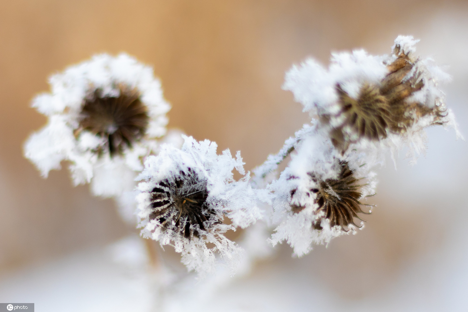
**Question:** How far back from the lens is the dried flower head at (371, 95)? No need to be exact. Spell it out.
**Answer:** Four centimetres.

**Question:** At what distance from the camera does the dried seed head at (384, 105) appear? No need to be exact. Spell it out.
**Answer:** Four centimetres.

